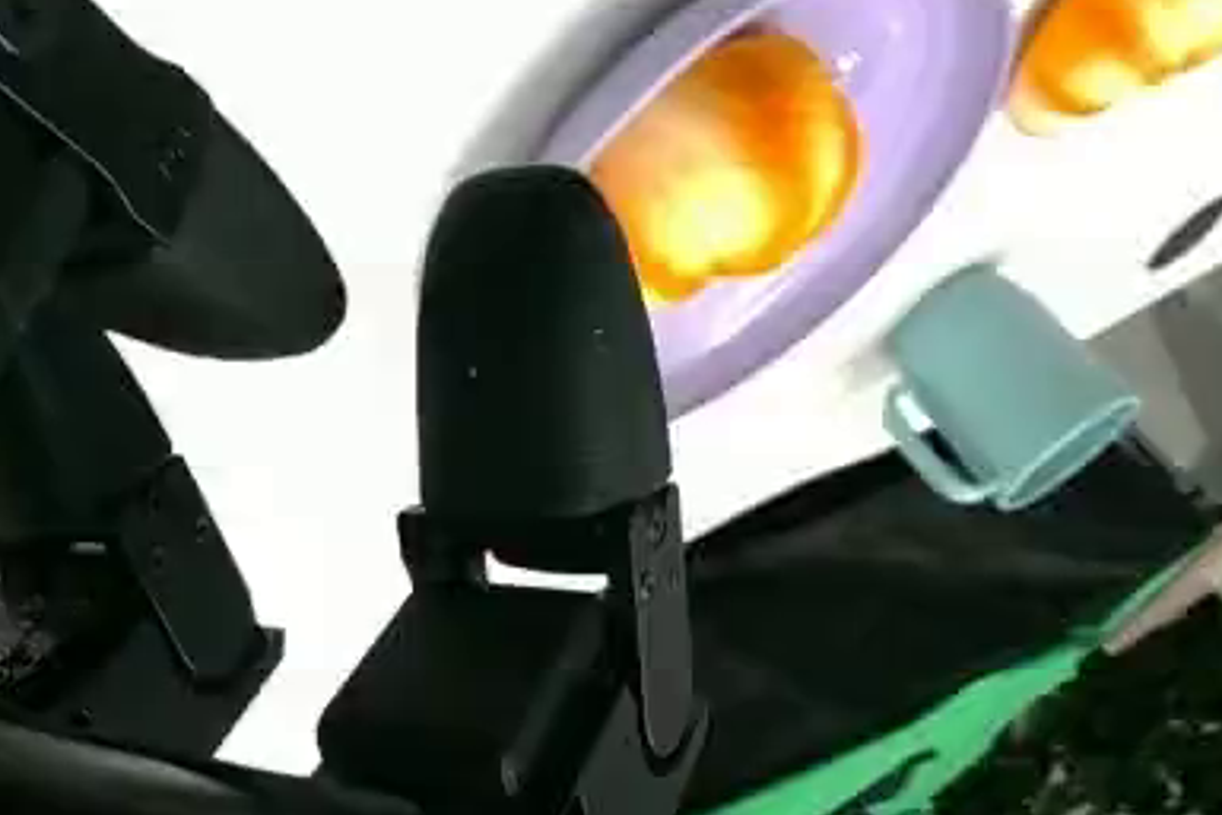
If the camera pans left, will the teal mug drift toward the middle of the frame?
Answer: No
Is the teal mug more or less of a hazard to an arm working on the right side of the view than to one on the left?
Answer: More
